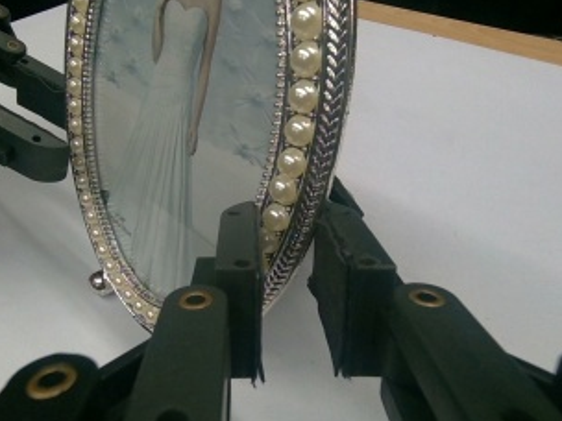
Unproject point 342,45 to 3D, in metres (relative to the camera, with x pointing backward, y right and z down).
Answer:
(-0.088, 0.013, -0.036)

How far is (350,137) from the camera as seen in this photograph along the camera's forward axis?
0.268 m

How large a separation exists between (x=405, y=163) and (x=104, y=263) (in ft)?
0.589

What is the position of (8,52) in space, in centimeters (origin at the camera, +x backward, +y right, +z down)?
(-16.3, -11.7, -6.8)

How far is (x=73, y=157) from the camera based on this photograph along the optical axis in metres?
0.169

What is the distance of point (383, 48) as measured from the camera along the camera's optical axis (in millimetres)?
359

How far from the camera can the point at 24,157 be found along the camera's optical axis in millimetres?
152

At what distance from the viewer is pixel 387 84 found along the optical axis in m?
0.316

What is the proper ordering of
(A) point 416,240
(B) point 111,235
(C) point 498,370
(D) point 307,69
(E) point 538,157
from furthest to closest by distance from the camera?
(E) point 538,157 → (A) point 416,240 → (B) point 111,235 → (D) point 307,69 → (C) point 498,370

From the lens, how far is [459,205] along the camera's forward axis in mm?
226

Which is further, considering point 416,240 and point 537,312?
point 416,240

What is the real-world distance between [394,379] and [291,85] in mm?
65

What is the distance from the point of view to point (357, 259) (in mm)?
78

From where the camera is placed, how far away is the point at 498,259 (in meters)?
0.201

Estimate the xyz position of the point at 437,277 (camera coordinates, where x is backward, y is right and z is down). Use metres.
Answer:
(-0.193, 0.072, 0.031)

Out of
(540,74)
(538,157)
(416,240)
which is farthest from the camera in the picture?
(540,74)

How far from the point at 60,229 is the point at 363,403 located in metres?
0.173

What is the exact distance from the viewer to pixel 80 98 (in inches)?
6.42

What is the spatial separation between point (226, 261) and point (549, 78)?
1.131 ft

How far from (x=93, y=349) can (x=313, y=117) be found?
13.9 cm

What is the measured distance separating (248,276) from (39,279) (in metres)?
0.162

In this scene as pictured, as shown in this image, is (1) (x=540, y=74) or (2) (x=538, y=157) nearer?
(2) (x=538, y=157)

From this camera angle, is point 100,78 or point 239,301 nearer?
point 239,301
